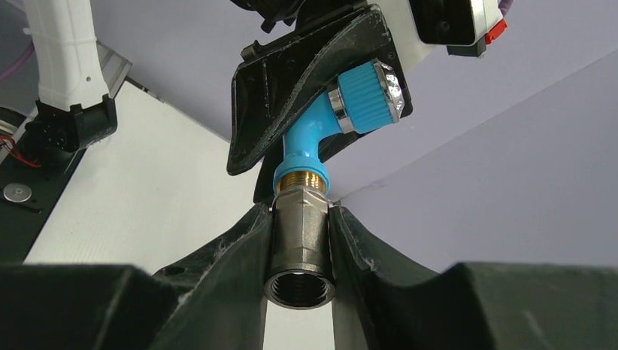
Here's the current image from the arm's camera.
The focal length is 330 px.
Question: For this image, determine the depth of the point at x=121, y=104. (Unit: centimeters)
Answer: Roughly 64.2 centimeters.

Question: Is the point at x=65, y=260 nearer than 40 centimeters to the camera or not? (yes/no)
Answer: No.

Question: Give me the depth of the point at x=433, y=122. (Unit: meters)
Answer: Roughly 0.856 meters.

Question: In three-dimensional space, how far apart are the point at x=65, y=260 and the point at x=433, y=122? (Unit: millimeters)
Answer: Roughly 832 millimeters.

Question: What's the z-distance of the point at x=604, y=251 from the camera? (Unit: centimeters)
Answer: Roughly 58.2 centimeters.

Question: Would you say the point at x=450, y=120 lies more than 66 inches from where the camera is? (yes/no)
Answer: No.

